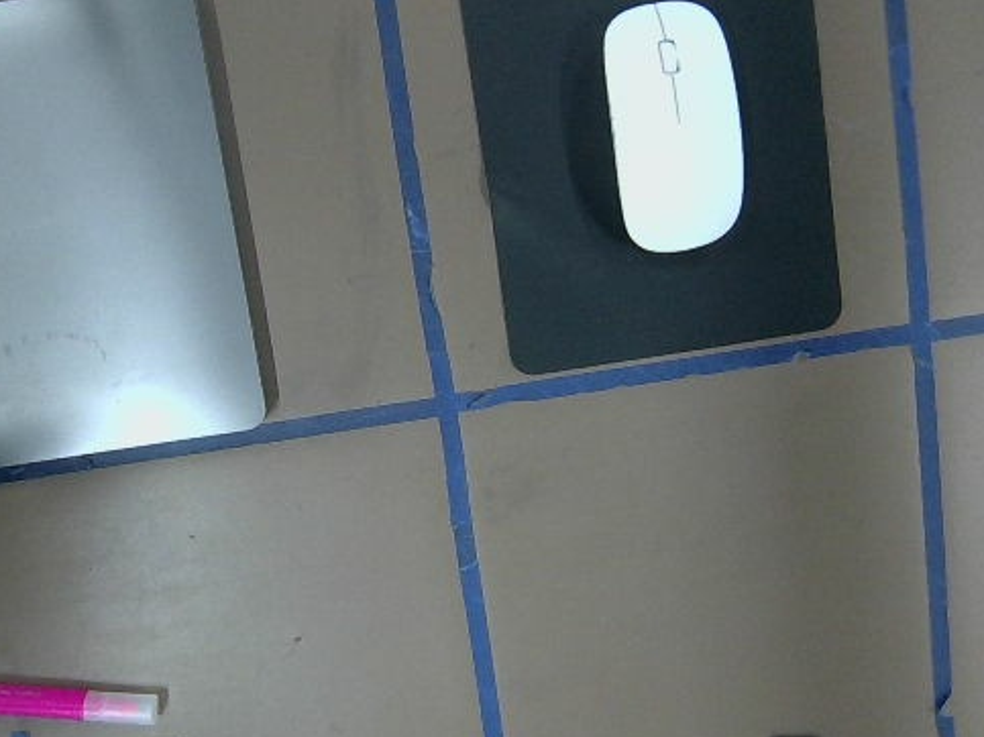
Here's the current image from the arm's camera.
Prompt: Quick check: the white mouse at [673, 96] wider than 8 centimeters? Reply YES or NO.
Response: NO

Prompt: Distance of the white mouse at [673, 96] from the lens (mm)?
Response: 423 millimeters

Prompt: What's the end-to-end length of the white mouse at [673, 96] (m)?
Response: 0.112 meters

